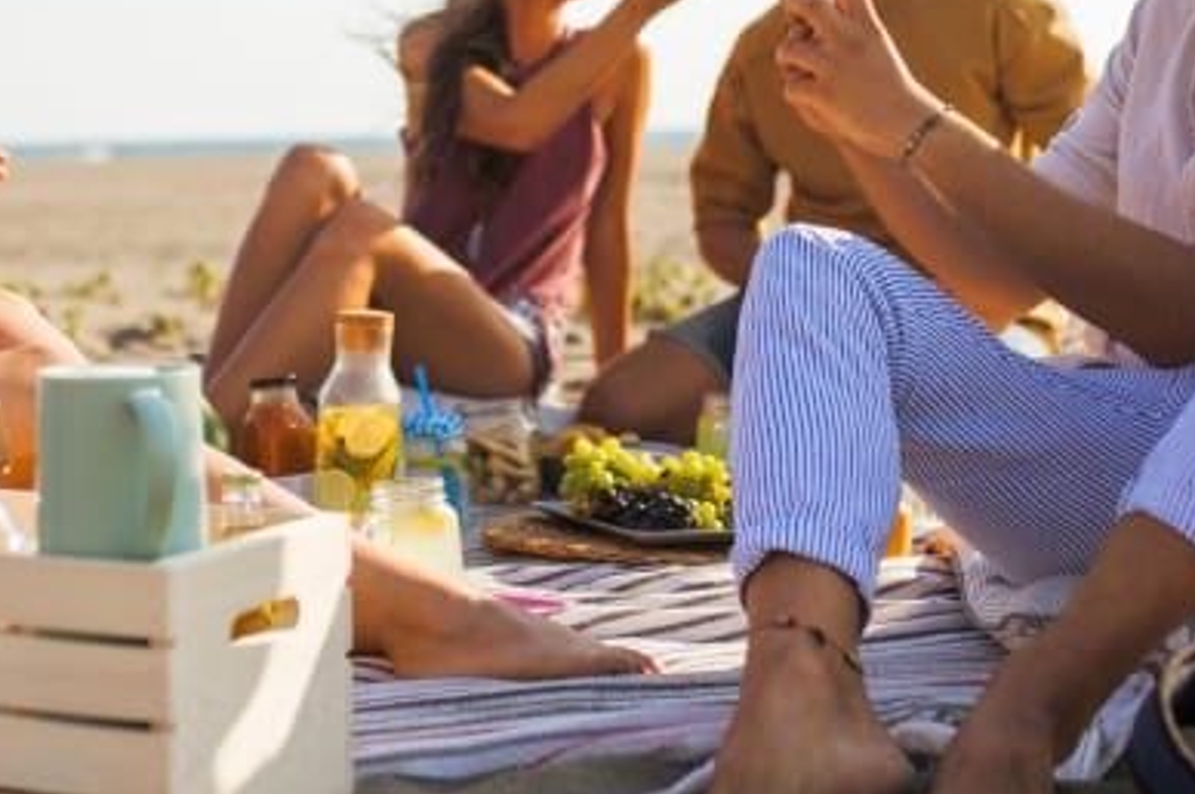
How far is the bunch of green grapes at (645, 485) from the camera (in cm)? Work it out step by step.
Edge pixels: (560, 475), (731, 504)
Actual span ≈ 37.0 cm
Span in the image = √((731 − 560)² + (504 − 475)²) = 173 px
Focal length ≈ 2080 px
Depth = focal length × actual span ÷ span in the image = 2080 × 37.0 ÷ 173 = 444.9 cm
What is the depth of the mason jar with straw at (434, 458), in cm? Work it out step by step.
Edge pixels: (456, 410), (460, 520)
Actual span ≈ 24.0 cm
Span in the image = √((460 − 456)² + (520 − 410)²) = 110 px
Depth = focal length × actual span ÷ span in the image = 2080 × 24.0 ÷ 110 = 453.8 cm
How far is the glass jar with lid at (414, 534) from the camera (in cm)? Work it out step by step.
Edge pixels: (437, 475), (437, 577)
Actual span ≈ 18.8 cm
Span in the image = 577 − 475 = 102 px
Depth = focal length × actual span ÷ span in the image = 2080 × 18.8 ÷ 102 = 383.4 cm
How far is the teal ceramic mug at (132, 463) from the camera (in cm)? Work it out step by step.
Edge pixels: (121, 365), (121, 561)
Actual span ≈ 21.8 cm
Span in the image = 561 − 365 = 196 px
Depth = focal length × actual span ÷ span in the image = 2080 × 21.8 ÷ 196 = 231.3 cm
